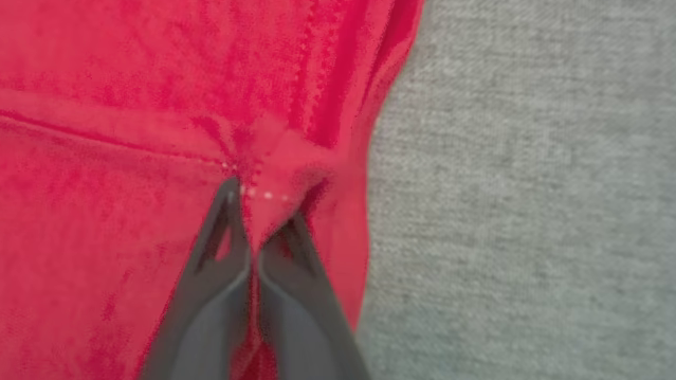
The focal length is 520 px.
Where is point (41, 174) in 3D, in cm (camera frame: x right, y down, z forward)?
(-6.6, -0.3, 10.6)

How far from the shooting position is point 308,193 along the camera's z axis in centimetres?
9.4

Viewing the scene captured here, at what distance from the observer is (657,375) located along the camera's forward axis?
3.84 inches

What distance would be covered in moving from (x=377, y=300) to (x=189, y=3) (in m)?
0.074

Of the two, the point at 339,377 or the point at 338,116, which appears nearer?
the point at 339,377

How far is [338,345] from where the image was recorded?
6.9 cm

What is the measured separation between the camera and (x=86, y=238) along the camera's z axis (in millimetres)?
104

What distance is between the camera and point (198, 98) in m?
0.106

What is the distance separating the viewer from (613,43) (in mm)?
106

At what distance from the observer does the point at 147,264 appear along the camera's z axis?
101 millimetres

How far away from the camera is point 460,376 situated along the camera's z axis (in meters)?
0.099

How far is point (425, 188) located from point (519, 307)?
26mm

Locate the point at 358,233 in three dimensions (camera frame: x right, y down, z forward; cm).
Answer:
(0.3, 0.8, 10.1)

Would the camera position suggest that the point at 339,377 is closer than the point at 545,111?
Yes

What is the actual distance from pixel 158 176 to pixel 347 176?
0.039 m

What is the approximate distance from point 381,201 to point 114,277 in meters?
0.056

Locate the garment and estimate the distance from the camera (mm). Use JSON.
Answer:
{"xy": [35, 31], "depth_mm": 111}
